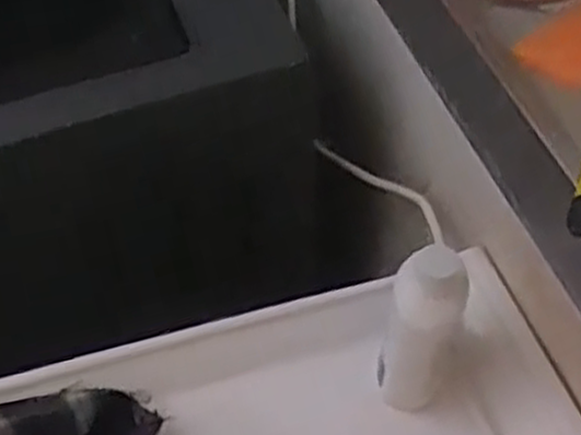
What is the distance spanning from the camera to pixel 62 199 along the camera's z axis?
2.371 feet

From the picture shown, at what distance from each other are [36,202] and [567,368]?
1.406ft

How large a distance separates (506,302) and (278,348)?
0.178 metres

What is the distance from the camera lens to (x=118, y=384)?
594mm

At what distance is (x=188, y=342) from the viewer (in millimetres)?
616

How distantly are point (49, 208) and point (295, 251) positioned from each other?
1.166 ft

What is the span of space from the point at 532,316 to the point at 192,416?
256 mm

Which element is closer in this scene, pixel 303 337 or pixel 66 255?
pixel 303 337

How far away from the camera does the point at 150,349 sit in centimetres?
61.1

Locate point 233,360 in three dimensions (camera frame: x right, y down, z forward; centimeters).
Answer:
(-4.1, 10.5, 61.9)

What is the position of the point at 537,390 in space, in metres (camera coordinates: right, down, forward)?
(0.180, 0.126, 0.608)

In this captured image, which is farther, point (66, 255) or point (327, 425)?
point (66, 255)

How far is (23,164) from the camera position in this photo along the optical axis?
65.6cm

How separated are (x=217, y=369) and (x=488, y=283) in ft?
0.722

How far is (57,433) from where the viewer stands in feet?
1.782

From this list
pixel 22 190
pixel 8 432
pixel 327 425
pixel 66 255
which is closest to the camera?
pixel 8 432

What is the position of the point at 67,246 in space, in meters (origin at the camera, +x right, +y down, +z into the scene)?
(-0.198, 0.026, 0.757)

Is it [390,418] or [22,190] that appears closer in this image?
[390,418]

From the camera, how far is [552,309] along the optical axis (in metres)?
0.595

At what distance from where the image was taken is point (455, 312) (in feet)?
1.760

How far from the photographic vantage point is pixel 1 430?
54.5 centimetres

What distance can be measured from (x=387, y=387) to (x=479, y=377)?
0.082 meters

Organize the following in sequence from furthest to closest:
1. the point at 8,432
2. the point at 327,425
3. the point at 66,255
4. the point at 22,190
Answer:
the point at 66,255 → the point at 22,190 → the point at 327,425 → the point at 8,432
